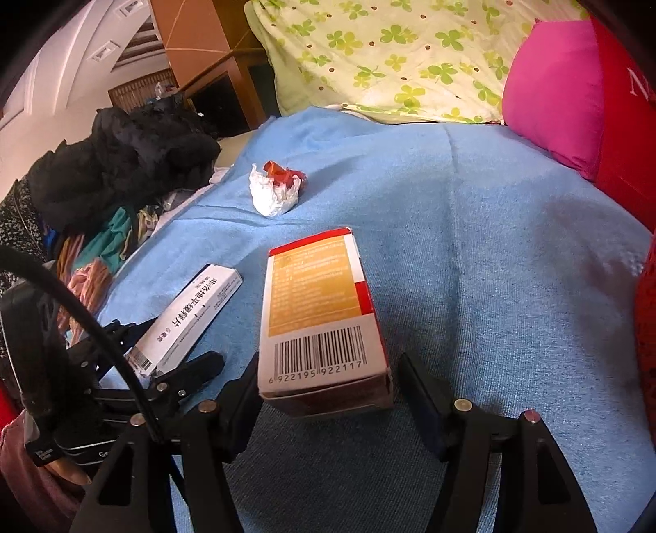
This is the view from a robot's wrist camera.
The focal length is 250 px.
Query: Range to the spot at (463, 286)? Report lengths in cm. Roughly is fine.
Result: Roughly 13 centimeters from the viewpoint.
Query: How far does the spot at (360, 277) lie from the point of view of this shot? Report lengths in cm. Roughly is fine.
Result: Approximately 10 centimeters.
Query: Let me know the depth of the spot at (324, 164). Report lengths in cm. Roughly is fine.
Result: The depth is 37 centimeters.
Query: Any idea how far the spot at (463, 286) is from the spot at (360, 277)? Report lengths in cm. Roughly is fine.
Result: I'd say 7 centimeters.
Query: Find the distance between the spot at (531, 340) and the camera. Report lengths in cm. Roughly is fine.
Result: The spot at (531, 340) sits about 10 centimeters away.
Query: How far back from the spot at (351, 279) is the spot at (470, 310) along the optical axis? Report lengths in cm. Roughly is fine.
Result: Close to 2 centimeters.
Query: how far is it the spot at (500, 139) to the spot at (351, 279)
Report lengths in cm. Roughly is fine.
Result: It comes to 46 centimeters.
